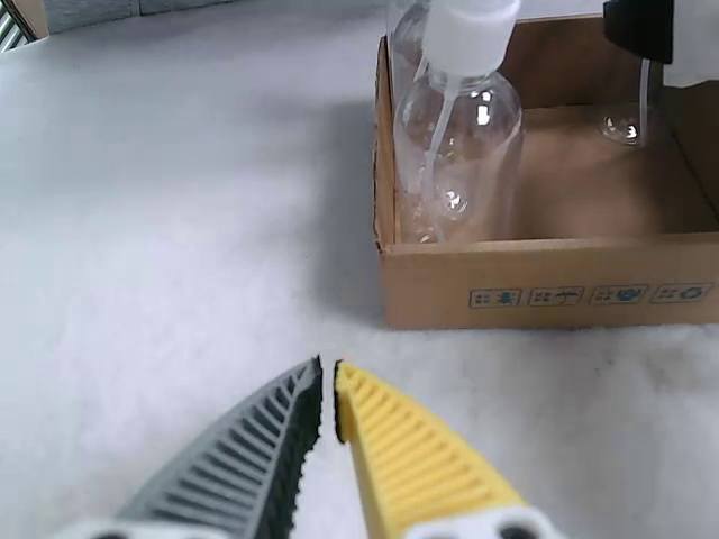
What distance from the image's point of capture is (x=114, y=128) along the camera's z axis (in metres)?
0.38

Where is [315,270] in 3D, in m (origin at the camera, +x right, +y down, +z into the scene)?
(-0.026, 0.000, 0.280)

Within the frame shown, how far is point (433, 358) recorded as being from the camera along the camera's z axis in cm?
24.4

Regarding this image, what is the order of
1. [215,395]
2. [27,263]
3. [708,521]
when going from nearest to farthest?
[708,521] < [215,395] < [27,263]

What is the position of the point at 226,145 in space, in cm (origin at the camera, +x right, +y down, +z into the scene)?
(-9.3, -8.6, 35.0)

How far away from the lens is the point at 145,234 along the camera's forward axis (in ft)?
1.01

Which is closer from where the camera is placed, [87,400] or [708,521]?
[708,521]

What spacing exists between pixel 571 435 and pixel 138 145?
0.33 metres

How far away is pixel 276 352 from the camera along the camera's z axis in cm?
25.2

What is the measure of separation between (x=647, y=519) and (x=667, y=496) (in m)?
0.01

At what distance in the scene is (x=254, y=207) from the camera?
0.31m

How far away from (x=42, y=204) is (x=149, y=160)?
0.241ft

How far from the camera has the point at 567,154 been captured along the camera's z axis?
0.32m

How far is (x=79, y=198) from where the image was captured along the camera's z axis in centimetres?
33.3

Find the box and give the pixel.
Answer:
[538,281]

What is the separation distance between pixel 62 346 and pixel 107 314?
0.03 meters

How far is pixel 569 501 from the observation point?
0.666ft

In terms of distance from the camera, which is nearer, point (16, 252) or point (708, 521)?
point (708, 521)
